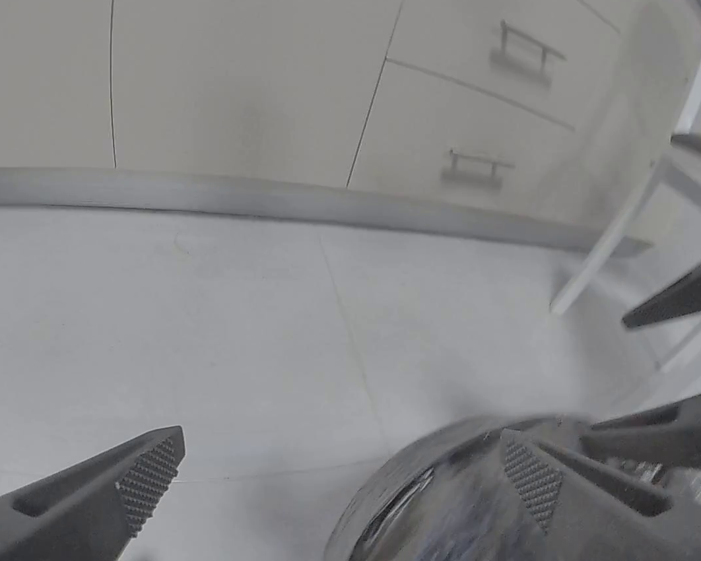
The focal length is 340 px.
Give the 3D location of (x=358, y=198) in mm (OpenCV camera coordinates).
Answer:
(16, -158, 648)

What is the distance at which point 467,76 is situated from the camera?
1.575 feet

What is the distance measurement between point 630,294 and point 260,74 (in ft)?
3.71

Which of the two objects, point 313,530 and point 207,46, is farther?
point 207,46

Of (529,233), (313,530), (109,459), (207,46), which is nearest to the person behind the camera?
(109,459)

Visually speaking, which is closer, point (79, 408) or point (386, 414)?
point (79, 408)

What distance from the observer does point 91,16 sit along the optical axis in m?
0.29

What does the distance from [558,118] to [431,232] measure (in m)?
0.37

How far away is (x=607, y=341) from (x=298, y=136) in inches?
29.95

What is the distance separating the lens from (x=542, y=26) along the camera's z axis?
0.43 m

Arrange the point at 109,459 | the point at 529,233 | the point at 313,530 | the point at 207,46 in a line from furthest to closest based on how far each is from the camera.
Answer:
the point at 529,233 > the point at 207,46 > the point at 313,530 > the point at 109,459

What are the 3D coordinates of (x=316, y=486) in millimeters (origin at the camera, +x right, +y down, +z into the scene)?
(-33, 209, 315)

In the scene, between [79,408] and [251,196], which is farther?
[251,196]

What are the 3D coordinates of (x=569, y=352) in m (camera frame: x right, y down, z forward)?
(0.422, 0.140, 0.589)

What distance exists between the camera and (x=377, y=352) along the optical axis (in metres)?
0.47

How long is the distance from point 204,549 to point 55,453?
175 mm

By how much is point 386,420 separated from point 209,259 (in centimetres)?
35.7

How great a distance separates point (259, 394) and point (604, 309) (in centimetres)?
84.6

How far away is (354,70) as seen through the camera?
440mm

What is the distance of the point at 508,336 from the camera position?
575 millimetres

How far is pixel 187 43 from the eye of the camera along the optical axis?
355 millimetres

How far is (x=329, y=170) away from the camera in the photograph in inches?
21.46

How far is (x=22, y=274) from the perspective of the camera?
372 mm
